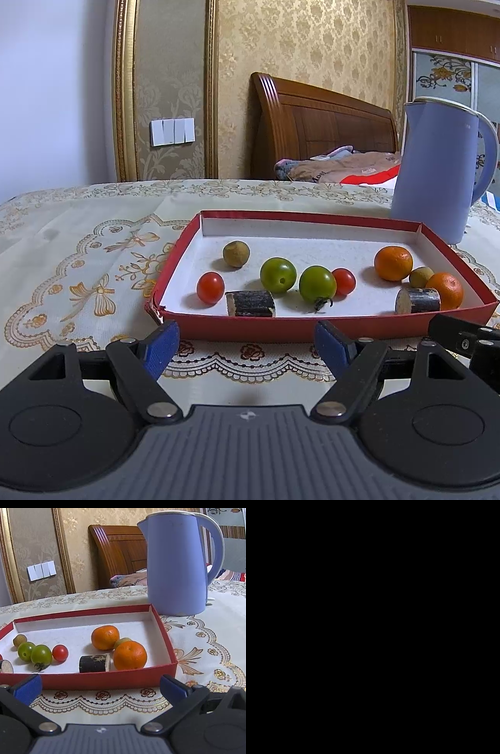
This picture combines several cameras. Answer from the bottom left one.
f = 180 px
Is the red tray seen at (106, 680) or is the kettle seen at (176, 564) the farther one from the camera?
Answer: kettle
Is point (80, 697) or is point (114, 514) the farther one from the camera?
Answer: point (114, 514)
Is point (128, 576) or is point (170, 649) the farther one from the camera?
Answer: point (128, 576)
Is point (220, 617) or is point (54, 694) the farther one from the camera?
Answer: point (220, 617)
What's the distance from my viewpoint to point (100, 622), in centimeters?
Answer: 36.7
